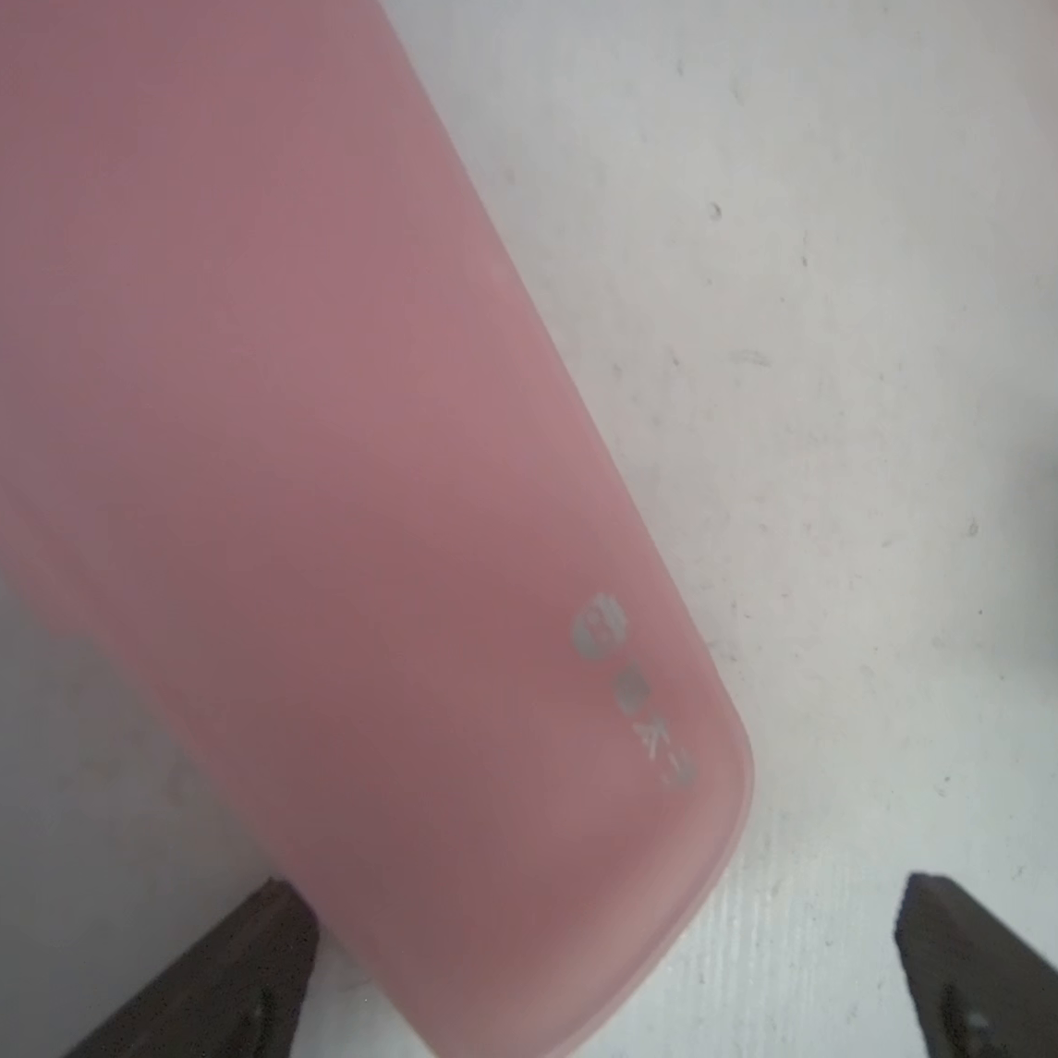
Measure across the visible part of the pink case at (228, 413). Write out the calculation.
Actual span ≈ 8.9 cm
Edges: (10, 572), (489, 225)
Apparent span = √((489 - 10)² + (572 - 225)²) = 591 px
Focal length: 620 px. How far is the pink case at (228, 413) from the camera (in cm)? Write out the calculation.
Depth = focal length · actual span / apparent span = 620 · 8.9 / 591 = 9.3 cm
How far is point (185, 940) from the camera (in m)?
0.09
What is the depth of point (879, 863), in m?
0.17
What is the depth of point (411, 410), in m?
0.11
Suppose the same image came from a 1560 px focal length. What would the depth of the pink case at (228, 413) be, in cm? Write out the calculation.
Depth = focal length · actual span / apparent span = 1560 · 8.9 / 591 = 23.5 cm
